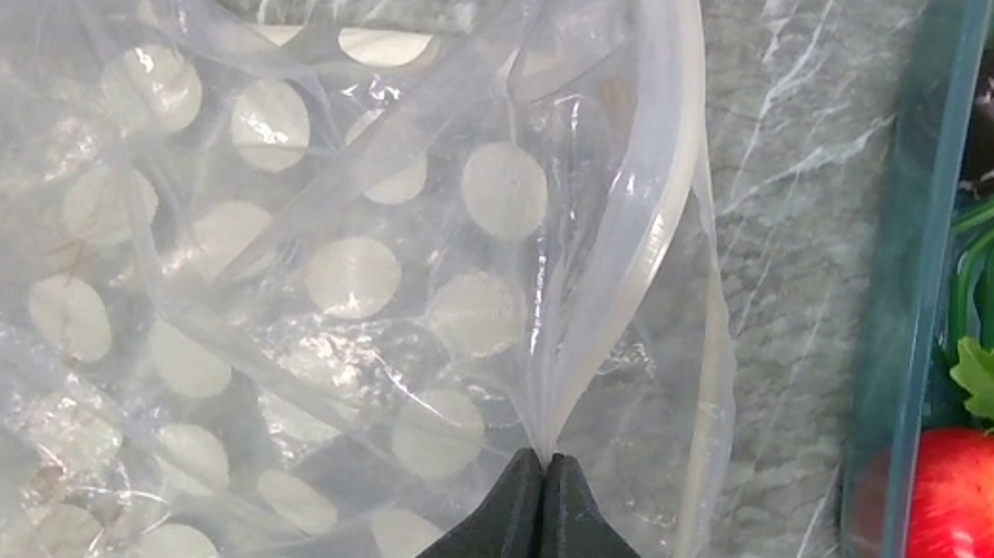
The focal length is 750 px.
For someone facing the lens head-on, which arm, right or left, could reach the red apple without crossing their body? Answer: Left.
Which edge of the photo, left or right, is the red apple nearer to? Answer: Right.
